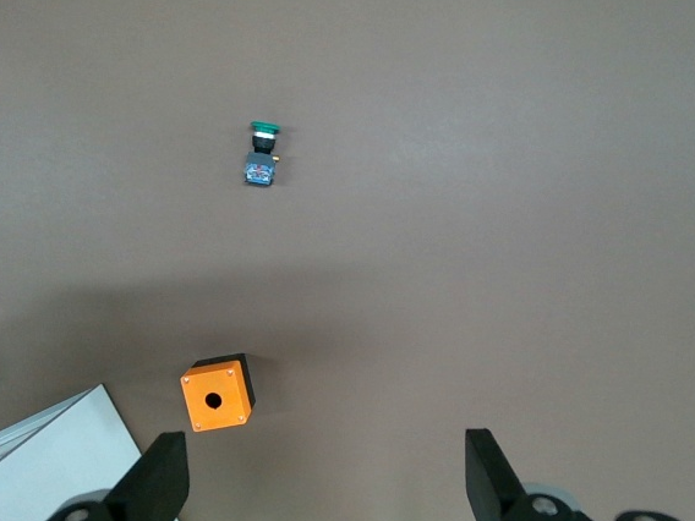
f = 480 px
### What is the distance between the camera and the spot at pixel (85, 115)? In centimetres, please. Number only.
63.8

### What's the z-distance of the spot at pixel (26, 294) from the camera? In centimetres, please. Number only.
67.4

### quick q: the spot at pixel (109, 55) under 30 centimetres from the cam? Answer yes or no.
No.

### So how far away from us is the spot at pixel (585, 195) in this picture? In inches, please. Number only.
25.1

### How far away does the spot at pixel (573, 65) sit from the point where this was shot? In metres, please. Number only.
0.614

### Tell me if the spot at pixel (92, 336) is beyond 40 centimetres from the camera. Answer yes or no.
Yes.

